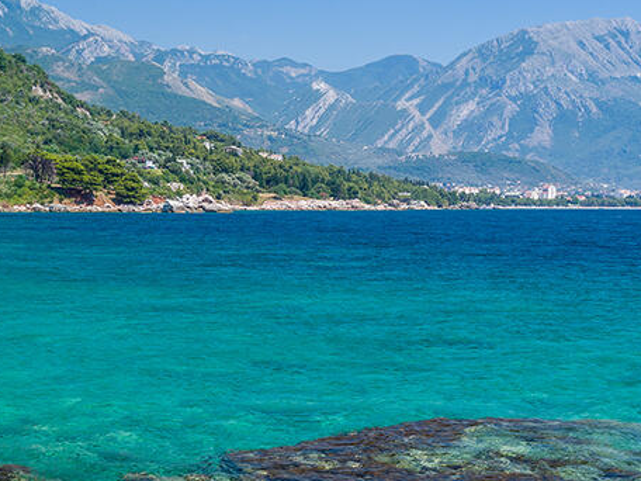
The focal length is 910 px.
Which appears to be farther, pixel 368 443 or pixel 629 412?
pixel 629 412

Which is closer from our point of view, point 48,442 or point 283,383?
point 48,442

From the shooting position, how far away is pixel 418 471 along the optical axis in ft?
69.2

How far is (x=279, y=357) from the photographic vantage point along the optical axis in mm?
37015

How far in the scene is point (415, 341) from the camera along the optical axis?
138 ft

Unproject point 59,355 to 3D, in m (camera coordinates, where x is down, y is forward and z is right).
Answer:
(4.61, 35.53, -10.41)

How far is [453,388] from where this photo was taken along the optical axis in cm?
3150

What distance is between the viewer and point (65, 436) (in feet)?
76.7

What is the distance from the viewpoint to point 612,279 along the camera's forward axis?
3052 inches

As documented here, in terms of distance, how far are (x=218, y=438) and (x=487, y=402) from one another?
9.49 metres

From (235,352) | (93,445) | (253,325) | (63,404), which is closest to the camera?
(93,445)

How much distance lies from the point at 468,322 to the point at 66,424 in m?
28.2

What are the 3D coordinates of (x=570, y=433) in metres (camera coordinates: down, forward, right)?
(5.12, 25.49, 6.51)

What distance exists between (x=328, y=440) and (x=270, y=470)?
321 centimetres

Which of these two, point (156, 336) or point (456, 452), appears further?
point (156, 336)

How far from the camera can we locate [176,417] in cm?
2622

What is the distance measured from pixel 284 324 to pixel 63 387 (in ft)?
60.8

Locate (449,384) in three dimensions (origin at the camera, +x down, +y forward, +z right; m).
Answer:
(4.92, 32.20, 4.29)

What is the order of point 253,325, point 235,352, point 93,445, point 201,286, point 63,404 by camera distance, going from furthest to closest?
point 201,286
point 253,325
point 235,352
point 63,404
point 93,445

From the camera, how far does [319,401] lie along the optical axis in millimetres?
29013

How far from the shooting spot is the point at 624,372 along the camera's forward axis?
36179mm

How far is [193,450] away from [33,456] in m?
3.94

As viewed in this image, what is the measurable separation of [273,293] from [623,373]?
29.2 m
